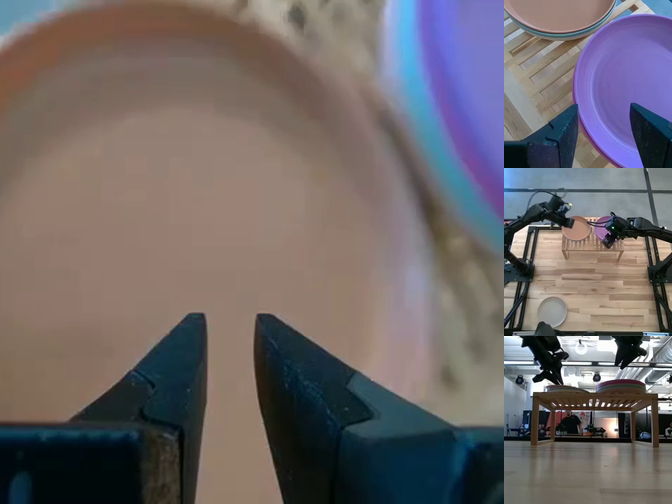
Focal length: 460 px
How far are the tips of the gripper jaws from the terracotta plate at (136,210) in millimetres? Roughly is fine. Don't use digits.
seventy-one millimetres
